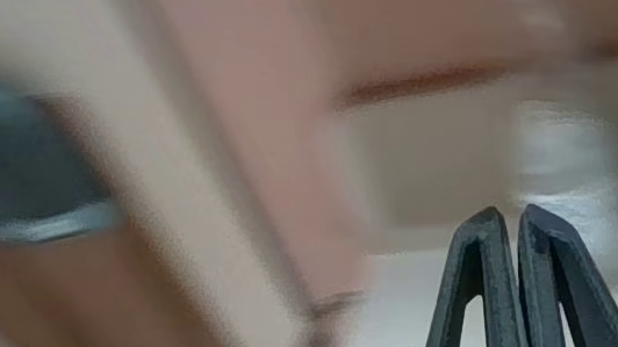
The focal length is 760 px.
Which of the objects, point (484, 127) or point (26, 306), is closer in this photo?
point (484, 127)

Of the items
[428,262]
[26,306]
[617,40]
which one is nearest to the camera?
[617,40]

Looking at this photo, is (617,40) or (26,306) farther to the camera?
(26,306)

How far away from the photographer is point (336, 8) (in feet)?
1.632

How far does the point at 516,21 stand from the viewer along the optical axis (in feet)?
1.337

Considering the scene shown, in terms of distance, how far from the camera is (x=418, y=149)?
531mm

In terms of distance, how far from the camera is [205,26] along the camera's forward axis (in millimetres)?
530

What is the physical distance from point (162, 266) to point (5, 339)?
20.3cm

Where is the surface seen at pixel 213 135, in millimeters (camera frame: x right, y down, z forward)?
(-67, -26, 580)

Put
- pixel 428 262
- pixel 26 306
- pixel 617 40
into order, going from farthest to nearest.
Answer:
pixel 26 306 > pixel 428 262 > pixel 617 40

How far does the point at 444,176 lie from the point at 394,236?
7.1 cm

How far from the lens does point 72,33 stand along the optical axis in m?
0.545

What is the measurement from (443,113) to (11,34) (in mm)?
292

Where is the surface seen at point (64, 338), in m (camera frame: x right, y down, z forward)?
(-0.221, 0.154, 0.729)

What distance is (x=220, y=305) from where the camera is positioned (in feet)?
2.249

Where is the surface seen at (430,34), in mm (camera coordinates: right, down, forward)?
(79, -89, 490)

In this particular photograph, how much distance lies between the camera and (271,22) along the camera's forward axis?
0.516m

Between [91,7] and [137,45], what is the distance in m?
0.035

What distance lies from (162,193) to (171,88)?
9.6 centimetres

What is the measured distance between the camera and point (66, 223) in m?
0.630

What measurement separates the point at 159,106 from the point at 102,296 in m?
0.200

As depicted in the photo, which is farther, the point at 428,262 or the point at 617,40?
the point at 428,262

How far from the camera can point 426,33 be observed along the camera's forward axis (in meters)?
0.490
